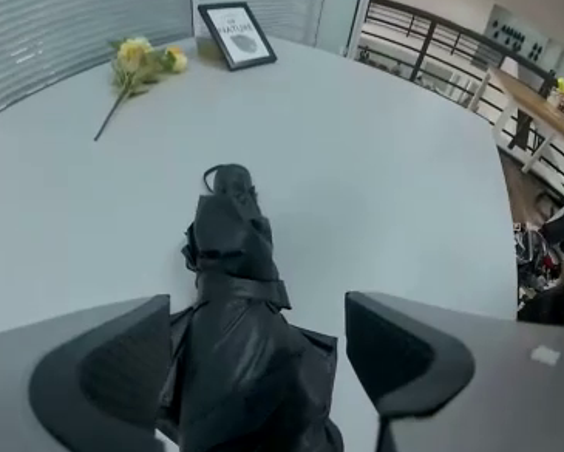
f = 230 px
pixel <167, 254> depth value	0.211 m
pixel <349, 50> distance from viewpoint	2.044 m
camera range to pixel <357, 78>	0.534 m
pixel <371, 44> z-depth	2.219 m
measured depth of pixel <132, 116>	0.326 m
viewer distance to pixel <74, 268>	0.182 m
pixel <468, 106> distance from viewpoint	2.100 m
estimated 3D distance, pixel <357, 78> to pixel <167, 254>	0.617 m
